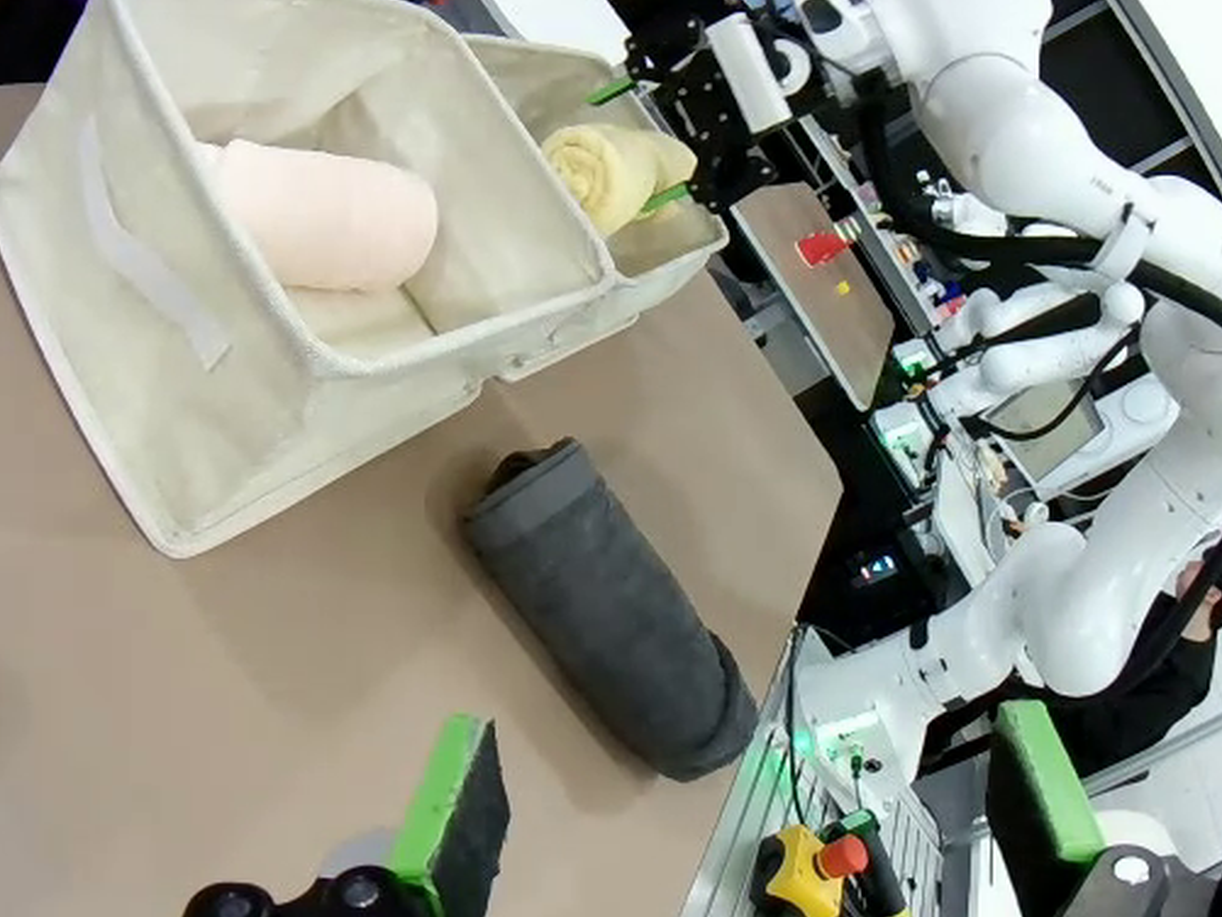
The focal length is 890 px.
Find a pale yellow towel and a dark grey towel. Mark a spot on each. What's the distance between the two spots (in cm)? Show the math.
Pale yellow towel: at (613, 164), depth ≈ 58.4 cm
Dark grey towel: at (613, 635), depth ≈ 47.6 cm
Gap across the image ≈ 30.6 cm
Depth gap = 58.4 - 47.6 = 10.8 cm
Straight-line distance = sqrt(gap across the image^2 + depth gap^2) = sqrt(30.6^2 + 10.8^2) = 32.4 cm
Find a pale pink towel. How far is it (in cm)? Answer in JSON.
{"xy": [323, 220], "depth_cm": 41.3}
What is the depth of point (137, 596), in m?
0.30
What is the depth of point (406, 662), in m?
0.41
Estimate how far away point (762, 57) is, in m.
0.52
